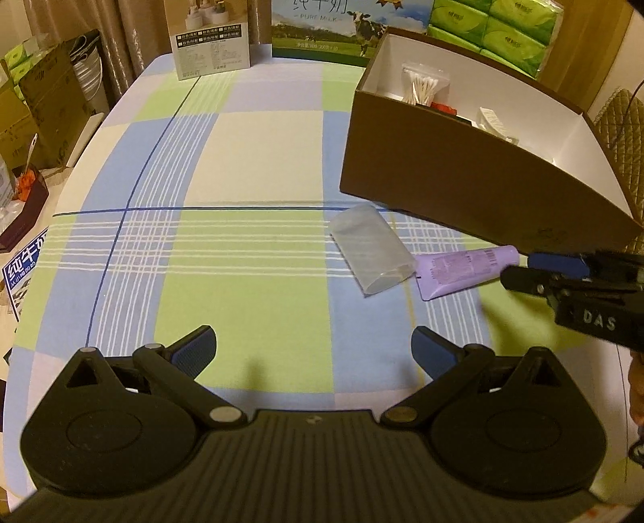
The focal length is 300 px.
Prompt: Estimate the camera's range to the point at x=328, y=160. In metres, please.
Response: approx. 0.330 m

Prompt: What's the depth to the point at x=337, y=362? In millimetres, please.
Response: approx. 220 mm

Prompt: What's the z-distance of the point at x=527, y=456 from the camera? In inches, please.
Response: approx. 1.5 in

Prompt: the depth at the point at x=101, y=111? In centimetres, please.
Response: approx. 107.8 cm

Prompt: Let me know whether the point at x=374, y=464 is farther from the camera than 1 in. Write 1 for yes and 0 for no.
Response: 1

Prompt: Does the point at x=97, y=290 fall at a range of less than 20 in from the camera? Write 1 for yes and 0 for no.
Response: 1

